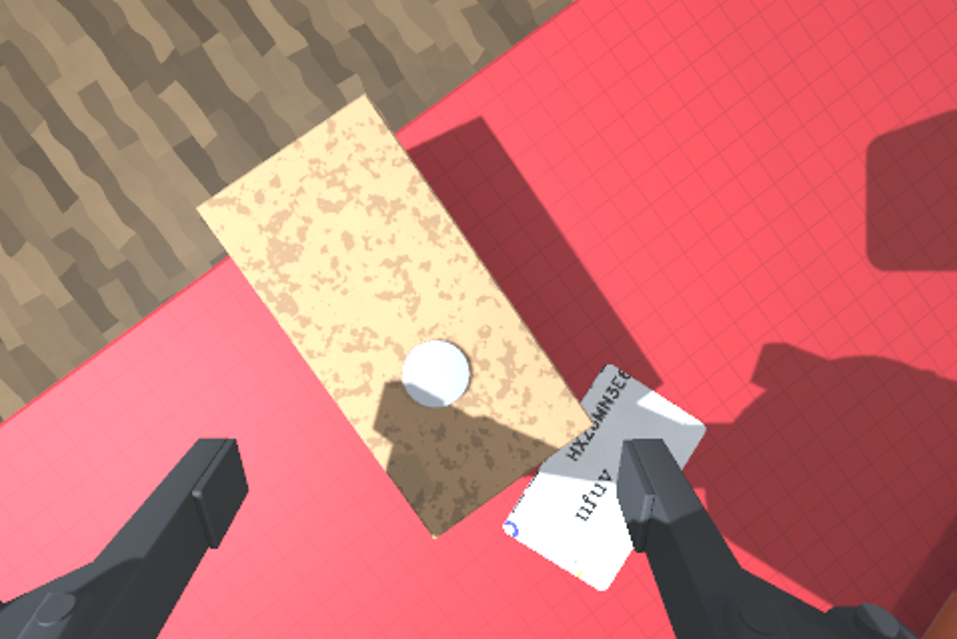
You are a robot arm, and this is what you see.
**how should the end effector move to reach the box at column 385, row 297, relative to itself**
left 18 mm, then up 13 mm, then forward 63 mm

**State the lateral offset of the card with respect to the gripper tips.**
right 59 mm

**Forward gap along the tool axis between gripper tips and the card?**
around 94 mm

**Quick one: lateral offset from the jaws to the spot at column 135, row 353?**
left 131 mm

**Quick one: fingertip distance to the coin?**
around 53 mm

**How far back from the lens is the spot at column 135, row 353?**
around 221 mm

